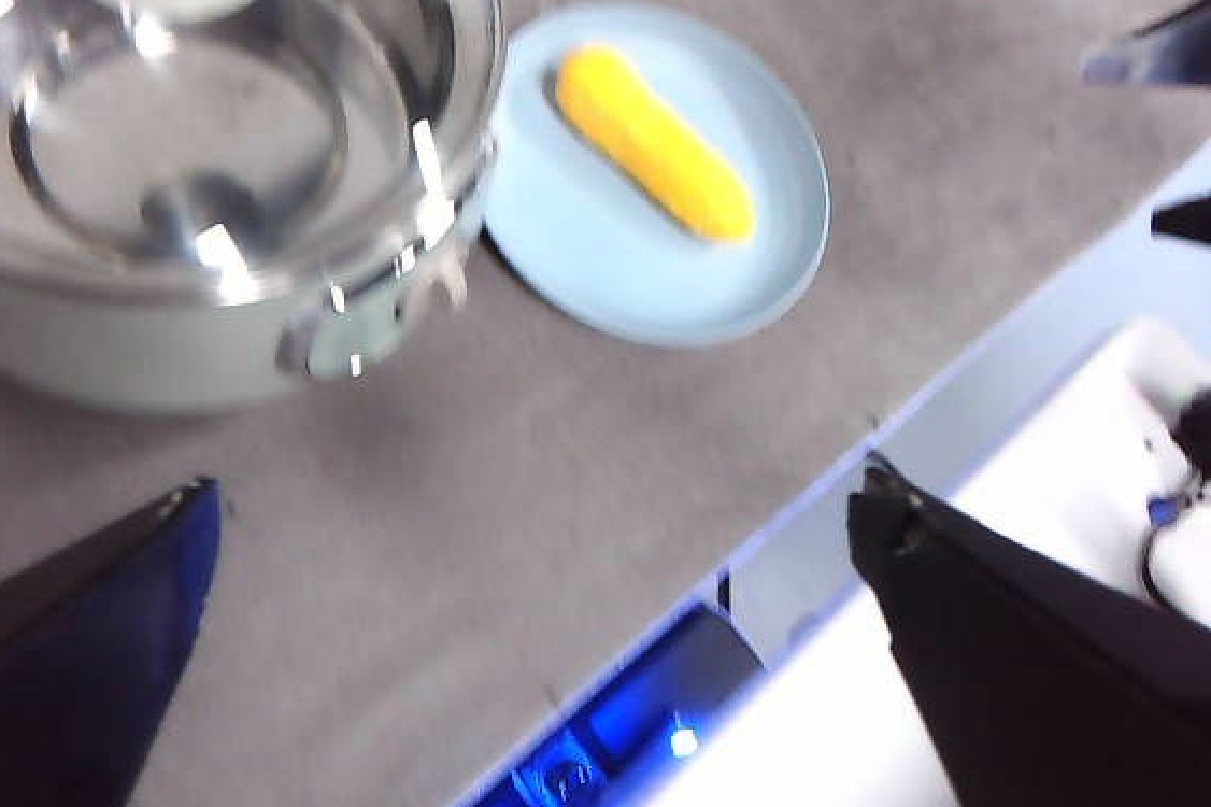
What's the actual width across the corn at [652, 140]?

Approx. 4.1 cm

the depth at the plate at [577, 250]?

Approx. 49.8 cm

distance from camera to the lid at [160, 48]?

Approx. 44.6 cm

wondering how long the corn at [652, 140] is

Approx. 13.7 cm

